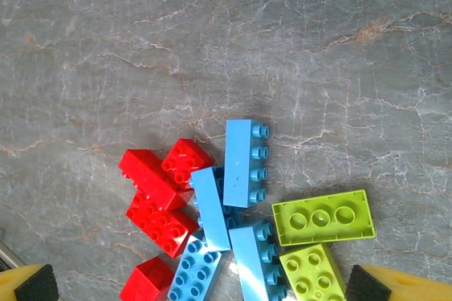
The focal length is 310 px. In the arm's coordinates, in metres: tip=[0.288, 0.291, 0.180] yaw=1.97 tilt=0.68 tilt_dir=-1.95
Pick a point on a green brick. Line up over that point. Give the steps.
Green brick: pixel (340, 216)
Where the gripper would land: (306, 210)
Offset right in the picture: about 0.022 m
Offset up in the picture: about -0.003 m
Picture right, in the arm's axes = (cos(yaw), sin(yaw)) = (cos(1.97), sin(1.97)) = (-0.389, 0.921)
Picture up, in the arm's axes = (-sin(yaw), cos(yaw)) = (-0.921, -0.389)
Move = offset right * picture right + offset up * picture up = 0.022 * (-0.389, 0.921) + (-0.003) * (-0.921, -0.389) = (-0.006, 0.021) m
Target = tip + move = (0.288, 0.291) + (-0.006, 0.021) = (0.282, 0.312) m
Distance to move = sqrt((-0.006)^2 + 0.021^2) = 0.022 m
Lined up already (within 0.02 m)? 0.022 >= 0.02, so no
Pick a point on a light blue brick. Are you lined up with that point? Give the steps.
Light blue brick: pixel (201, 264)
Where the gripper would land: (306, 210)
Offset right in the picture: about -0.082 m
Offset up in the picture: about -0.049 m
Picture right, in the arm's axes = (cos(yaw), sin(yaw)) = (cos(1.97), sin(1.97)) = (-0.389, 0.921)
Picture up, in the arm's axes = (-sin(yaw), cos(yaw)) = (-0.921, -0.389)
Move = offset right * picture right + offset up * picture up = -0.082 * (-0.389, 0.921) + (-0.049) * (-0.921, -0.389) = (0.077, -0.056) m
Target = tip + move = (0.288, 0.291) + (0.077, -0.056) = (0.365, 0.235) m
Distance to move = sqrt(0.077^2 + (-0.056)^2) = 0.095 m
Lined up (within 0.02 m)? 0.095 >= 0.02, so no
